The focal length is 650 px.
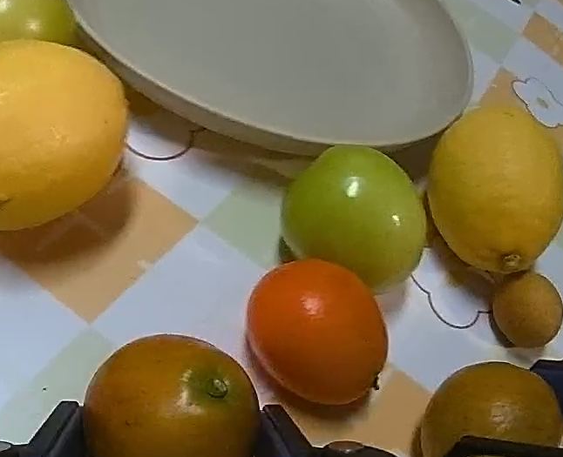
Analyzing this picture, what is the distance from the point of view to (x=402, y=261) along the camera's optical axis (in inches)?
8.21

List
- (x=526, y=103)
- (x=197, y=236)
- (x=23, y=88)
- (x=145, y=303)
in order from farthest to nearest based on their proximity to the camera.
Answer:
(x=526, y=103) > (x=197, y=236) > (x=145, y=303) > (x=23, y=88)

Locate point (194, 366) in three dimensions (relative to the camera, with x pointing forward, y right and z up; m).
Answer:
(0.140, -0.019, -0.030)

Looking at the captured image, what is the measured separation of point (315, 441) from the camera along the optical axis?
0.626ft

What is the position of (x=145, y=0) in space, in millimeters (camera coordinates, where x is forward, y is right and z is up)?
(276, -58, 103)

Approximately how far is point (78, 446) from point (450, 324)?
5.98 inches

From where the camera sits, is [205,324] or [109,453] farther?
[205,324]

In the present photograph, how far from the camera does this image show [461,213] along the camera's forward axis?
0.23 m

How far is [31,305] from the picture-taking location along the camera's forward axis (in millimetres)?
184

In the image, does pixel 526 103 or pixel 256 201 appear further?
pixel 526 103

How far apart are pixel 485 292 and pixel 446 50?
12.8cm

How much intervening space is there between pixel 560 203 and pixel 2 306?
19.8cm

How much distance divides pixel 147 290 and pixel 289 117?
0.10 meters

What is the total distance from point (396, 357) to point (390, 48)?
168mm

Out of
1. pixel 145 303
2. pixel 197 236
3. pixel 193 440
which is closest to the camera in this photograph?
pixel 193 440

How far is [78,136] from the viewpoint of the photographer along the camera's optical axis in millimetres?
174

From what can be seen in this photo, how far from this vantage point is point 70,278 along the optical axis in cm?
19.4

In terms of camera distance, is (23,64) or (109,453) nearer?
(109,453)

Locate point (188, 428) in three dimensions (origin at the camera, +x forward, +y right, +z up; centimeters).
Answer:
(13.2, -1.9, -4.2)

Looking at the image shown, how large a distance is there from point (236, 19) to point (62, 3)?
0.10 m

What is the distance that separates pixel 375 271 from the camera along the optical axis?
20.5cm

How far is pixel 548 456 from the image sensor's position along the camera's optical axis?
0.14m

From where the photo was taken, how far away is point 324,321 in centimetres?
17.9
